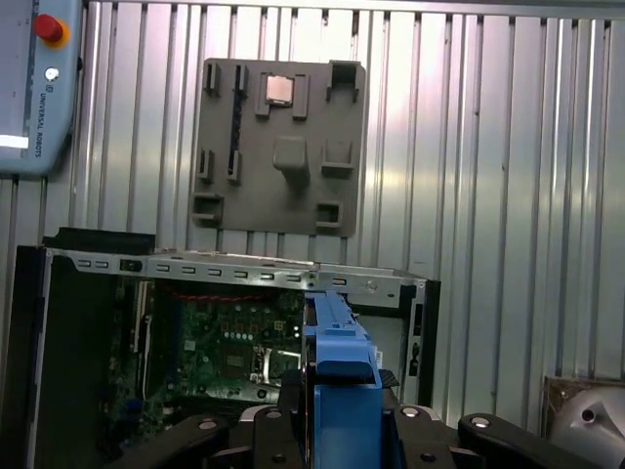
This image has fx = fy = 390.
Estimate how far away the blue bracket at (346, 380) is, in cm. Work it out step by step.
Actual size ~ 2.0 cm
Edge pixels: (317, 382), (378, 378)
Size in the image = sqrt((378 - 317)**2 + (382 - 378)**2) = 61 px
Depth = focal length * actual size / size in the image = 390 * 2.0 / 61 = 12.8 cm
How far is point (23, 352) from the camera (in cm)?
32.6
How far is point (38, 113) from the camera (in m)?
0.47
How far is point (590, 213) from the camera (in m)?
0.49
